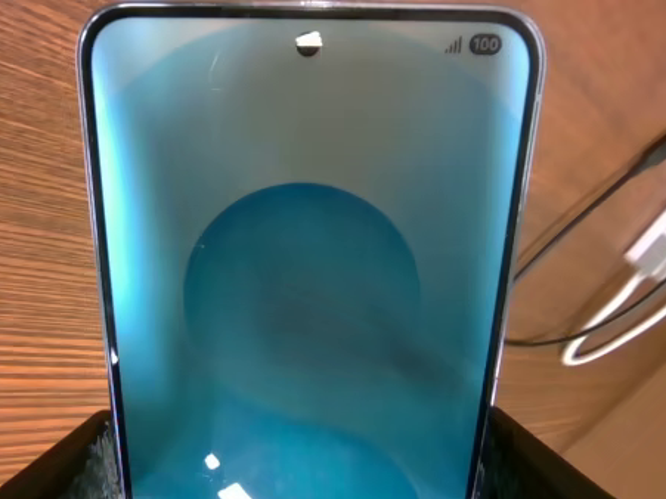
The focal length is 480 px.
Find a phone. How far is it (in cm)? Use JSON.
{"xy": [307, 130], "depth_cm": 7.6}
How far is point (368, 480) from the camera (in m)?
0.094
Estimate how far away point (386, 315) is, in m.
0.084
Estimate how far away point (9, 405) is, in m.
0.189
